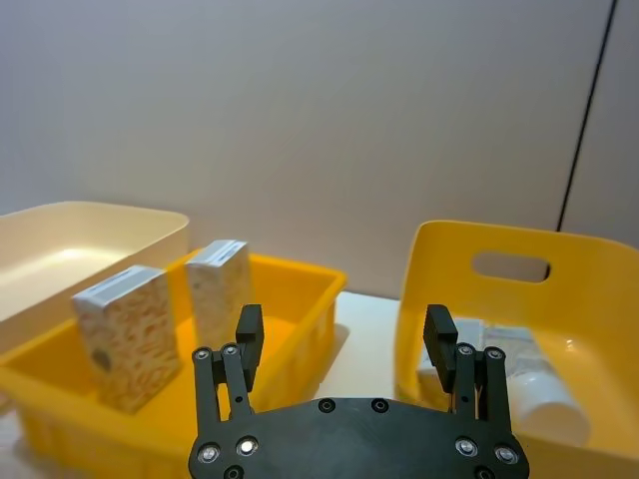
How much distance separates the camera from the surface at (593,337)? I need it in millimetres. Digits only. 393
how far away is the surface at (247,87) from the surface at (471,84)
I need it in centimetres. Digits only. 25.3
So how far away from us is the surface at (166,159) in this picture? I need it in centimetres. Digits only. 53.6
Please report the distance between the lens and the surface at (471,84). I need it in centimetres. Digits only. 39.8
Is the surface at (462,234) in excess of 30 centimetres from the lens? yes
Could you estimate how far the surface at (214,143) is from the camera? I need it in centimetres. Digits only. 50.5
